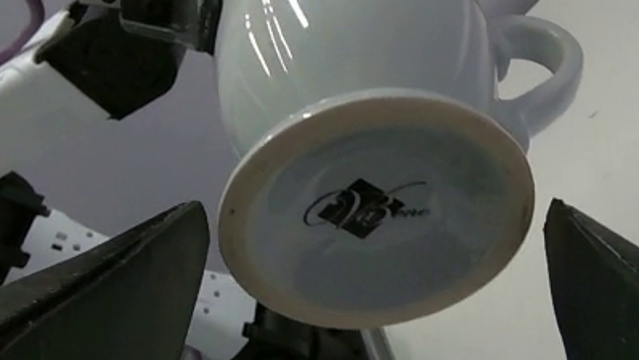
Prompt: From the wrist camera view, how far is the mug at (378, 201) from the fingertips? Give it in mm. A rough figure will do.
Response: 17 millimetres

